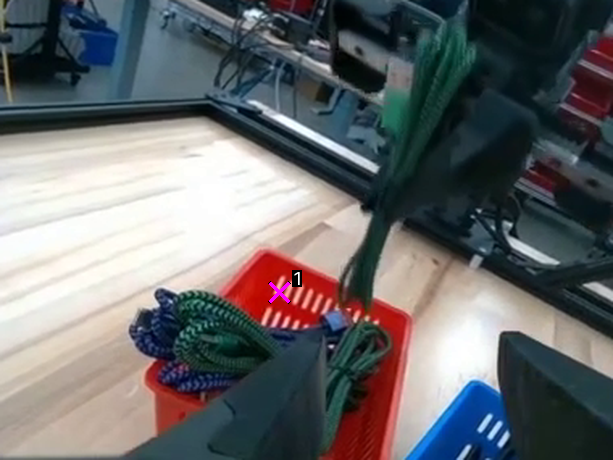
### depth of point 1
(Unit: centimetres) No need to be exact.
35 cm

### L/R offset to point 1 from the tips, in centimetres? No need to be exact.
7 cm left

